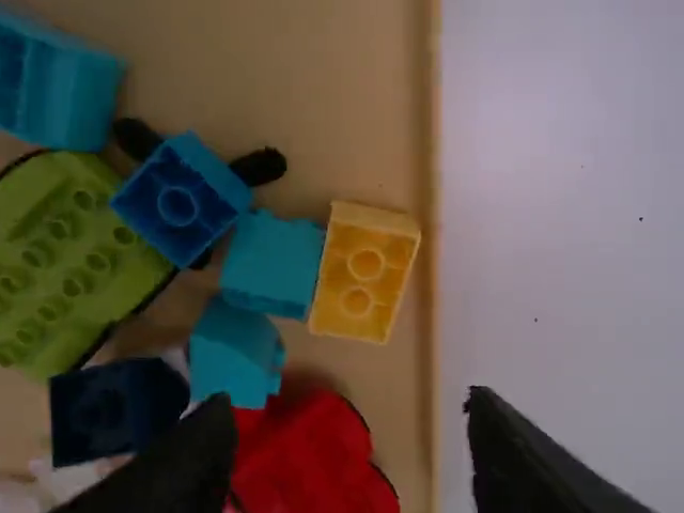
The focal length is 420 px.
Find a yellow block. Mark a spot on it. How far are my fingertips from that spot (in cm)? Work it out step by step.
Where the fingertips would meet: at (353, 412), depth: about 9.5 cm
Yellow block: at (363, 273), depth: about 15.1 cm
Ahead = object depth - fingertip depth = 15.1 - 9.5 = 5.6 cm
Right of the fingertips: about 0.4 cm
Down from the fingertips: about -3.0 cm
Straight-line distance = sqrt(ahead^2 + right^2 + down^2) = sqrt(5.6^2 + 0.4^2 + (-3.0)^2) = 6.4 cm
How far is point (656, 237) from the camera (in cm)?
17.3
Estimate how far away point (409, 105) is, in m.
0.15
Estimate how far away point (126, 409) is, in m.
0.15
